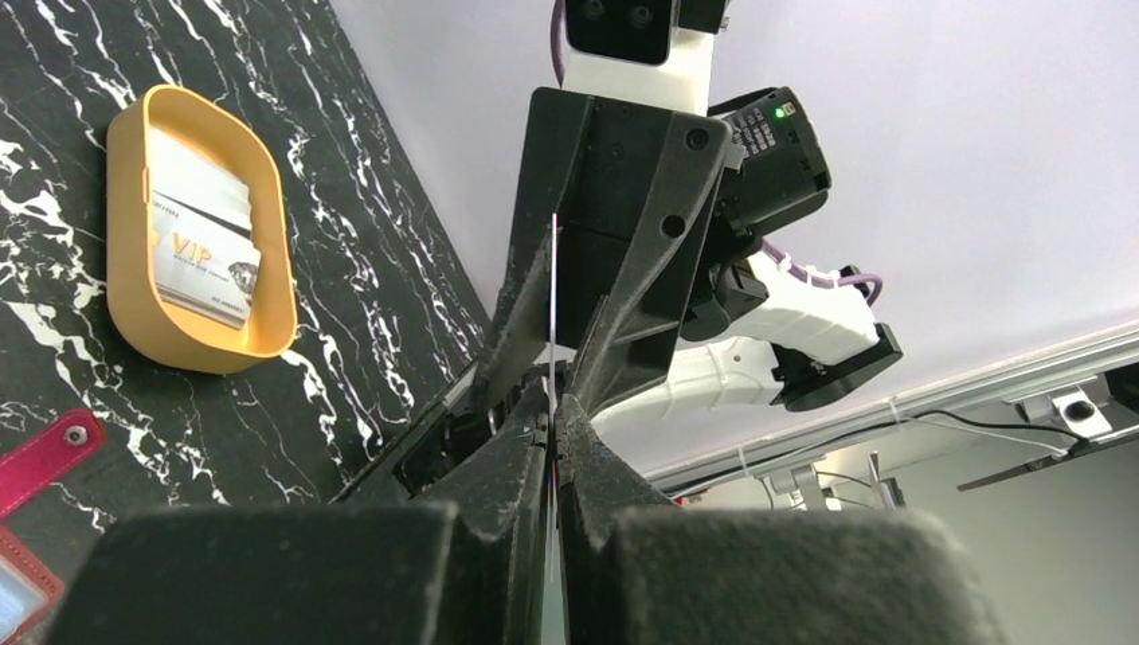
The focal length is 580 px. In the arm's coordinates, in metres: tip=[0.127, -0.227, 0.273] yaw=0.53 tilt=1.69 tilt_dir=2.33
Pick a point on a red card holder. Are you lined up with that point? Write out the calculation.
Red card holder: pixel (30, 585)
Going straight down, the gripper lands: left of the image
Error right in the image ≈ 0.013 m
Error up in the image ≈ 0.022 m
Image right, in the arm's axes = (cos(yaw), sin(yaw)) = (cos(0.53), sin(0.53)) = (0.863, 0.506)
Image up, in the arm's axes = (-sin(yaw), cos(yaw)) = (-0.506, 0.863)
Move = error right · image right + error up · image up = 0.013 · (0.863, 0.506) + 0.022 · (-0.506, 0.863) = (0.000, 0.026) m
Goal = tip + move = (0.127, -0.227) + (0.000, 0.026) = (0.127, -0.201) m
Distance to move = √(0.000² + 0.026²) = 0.026 m
Lined up (within 0.02 m)? 0.026 ≥ 0.02, so no
